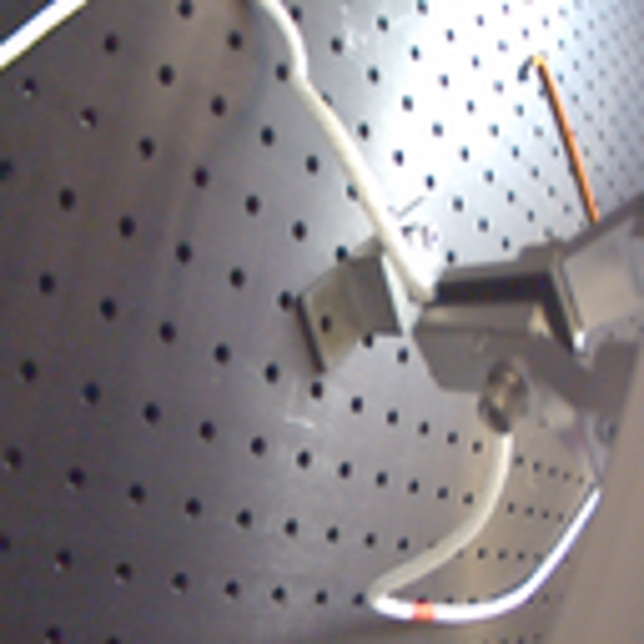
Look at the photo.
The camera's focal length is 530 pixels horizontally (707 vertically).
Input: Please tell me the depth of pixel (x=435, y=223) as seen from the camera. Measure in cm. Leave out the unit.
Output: 28.5
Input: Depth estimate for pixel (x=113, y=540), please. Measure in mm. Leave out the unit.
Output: 187
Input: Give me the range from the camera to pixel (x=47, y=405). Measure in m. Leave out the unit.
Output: 0.173
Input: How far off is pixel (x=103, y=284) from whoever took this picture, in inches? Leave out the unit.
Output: 7.3
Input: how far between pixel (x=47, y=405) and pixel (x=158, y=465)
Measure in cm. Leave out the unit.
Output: 4.7
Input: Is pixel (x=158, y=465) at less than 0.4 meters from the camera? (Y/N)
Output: Y
